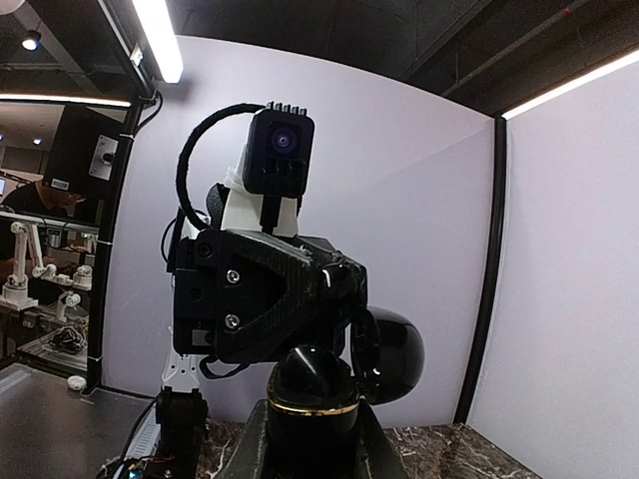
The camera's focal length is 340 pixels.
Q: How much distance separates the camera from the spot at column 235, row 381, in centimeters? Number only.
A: 75.4
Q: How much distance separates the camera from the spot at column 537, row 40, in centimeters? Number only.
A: 228.9
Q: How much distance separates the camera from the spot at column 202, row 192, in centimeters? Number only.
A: 75.4
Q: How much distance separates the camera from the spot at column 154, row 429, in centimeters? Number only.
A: 57.8
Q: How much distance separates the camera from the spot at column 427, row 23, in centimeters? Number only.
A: 270.9
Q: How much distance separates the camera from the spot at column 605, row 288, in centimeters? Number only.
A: 52.0
